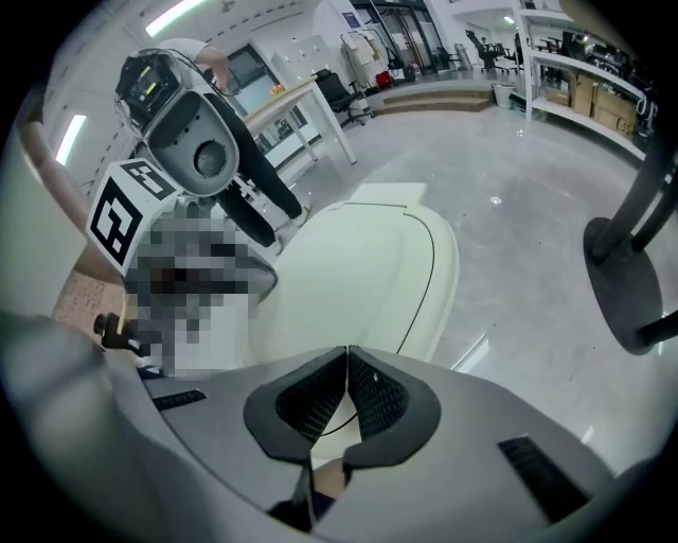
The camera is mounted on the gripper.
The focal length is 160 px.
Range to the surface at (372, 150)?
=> ~1238 millimetres.
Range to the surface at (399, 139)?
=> ~1142 millimetres.
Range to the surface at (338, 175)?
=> ~1238 millimetres.
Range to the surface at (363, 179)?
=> ~1004 millimetres.
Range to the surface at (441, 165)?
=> ~737 millimetres.
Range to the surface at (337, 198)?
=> ~1028 millimetres.
